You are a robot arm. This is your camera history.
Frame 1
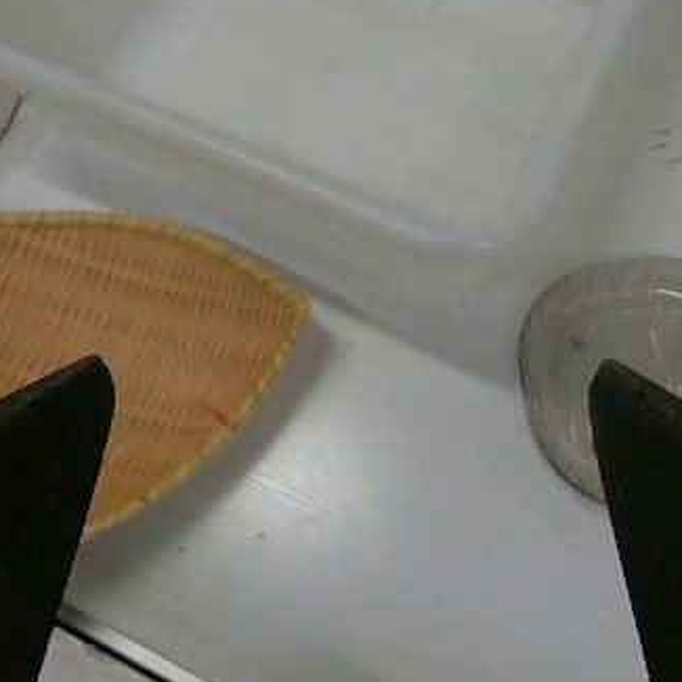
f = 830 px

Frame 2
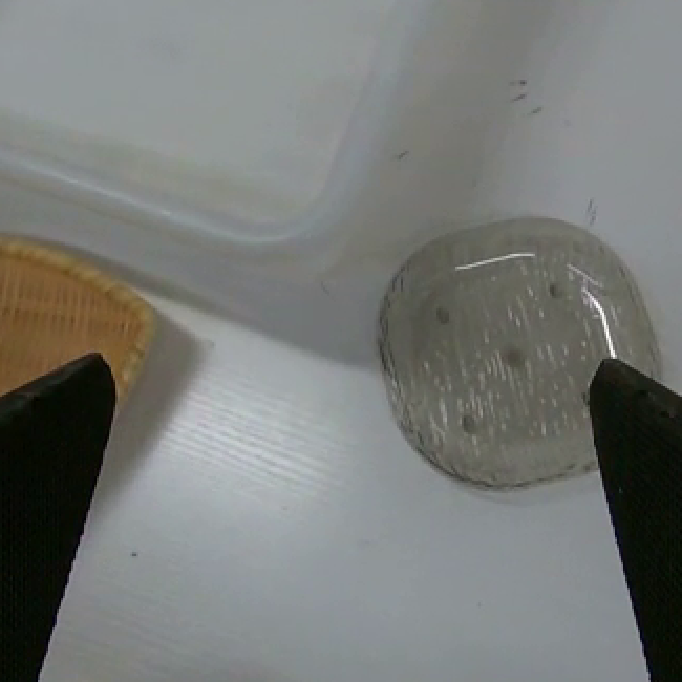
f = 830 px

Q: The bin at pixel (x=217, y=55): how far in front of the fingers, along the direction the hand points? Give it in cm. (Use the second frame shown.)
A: 37.5 centimeters
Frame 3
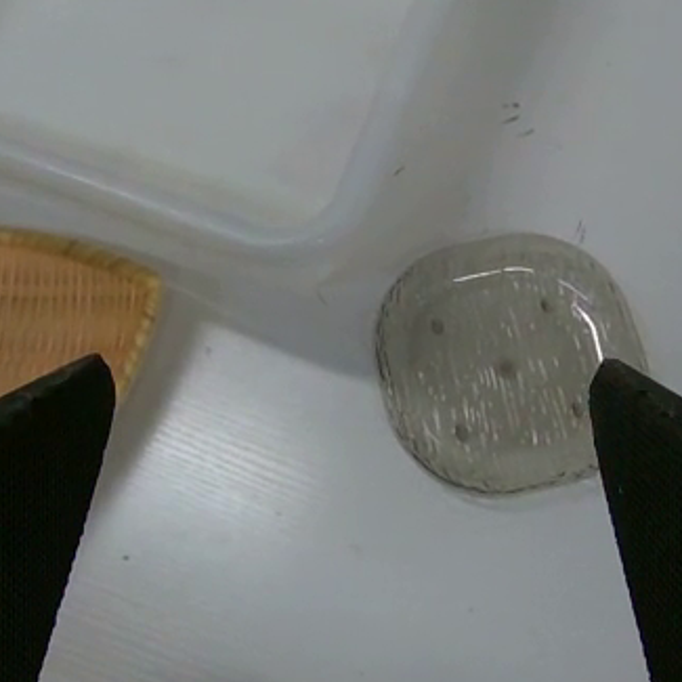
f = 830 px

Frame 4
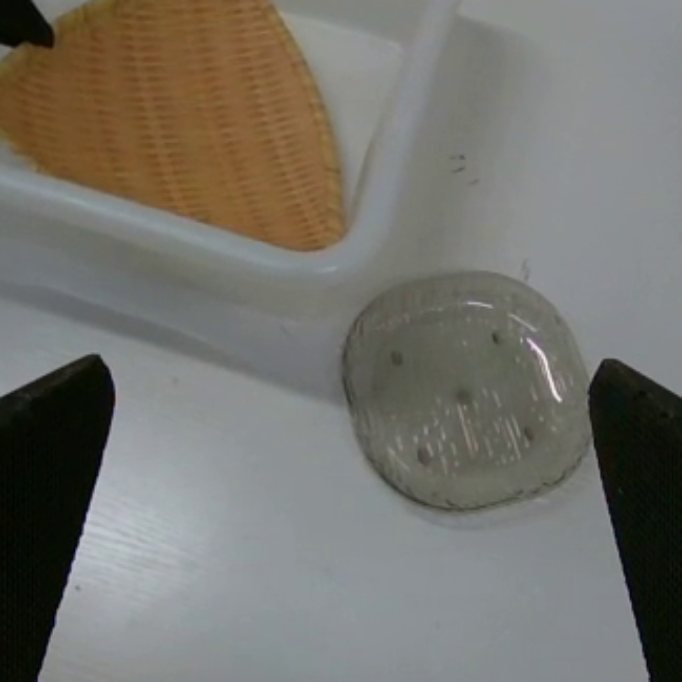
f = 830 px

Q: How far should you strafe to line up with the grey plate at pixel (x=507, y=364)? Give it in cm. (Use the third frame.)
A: 7.5 centimeters to the right
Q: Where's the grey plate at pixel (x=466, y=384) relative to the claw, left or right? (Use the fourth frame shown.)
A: right
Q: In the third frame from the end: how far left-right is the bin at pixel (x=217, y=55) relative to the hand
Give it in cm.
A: 10.5 centimeters to the left
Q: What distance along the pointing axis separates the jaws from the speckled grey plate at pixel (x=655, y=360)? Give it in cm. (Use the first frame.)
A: 18.5 centimeters
